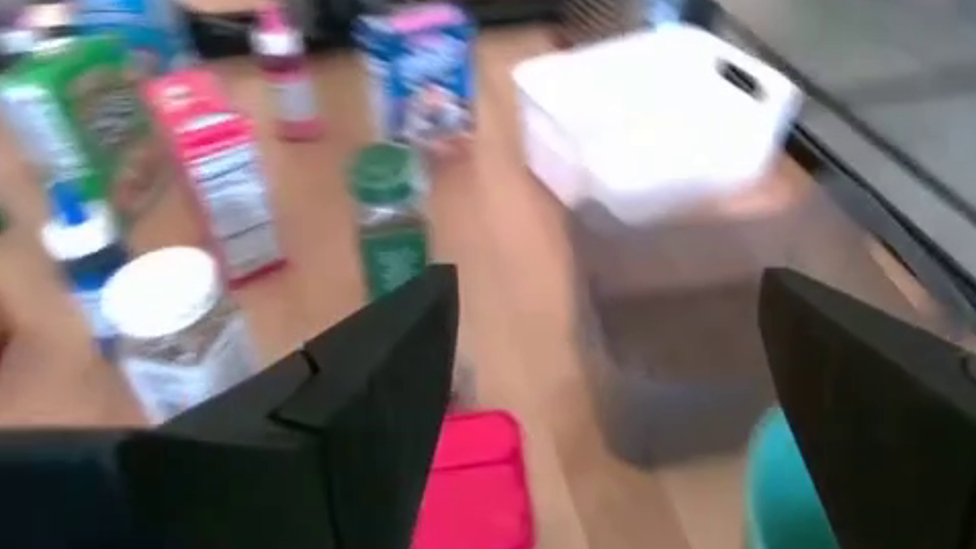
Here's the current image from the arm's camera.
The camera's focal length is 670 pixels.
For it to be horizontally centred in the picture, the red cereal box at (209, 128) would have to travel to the right.
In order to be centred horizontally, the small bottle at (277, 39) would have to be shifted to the right.
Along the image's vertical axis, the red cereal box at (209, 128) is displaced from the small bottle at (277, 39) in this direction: down.
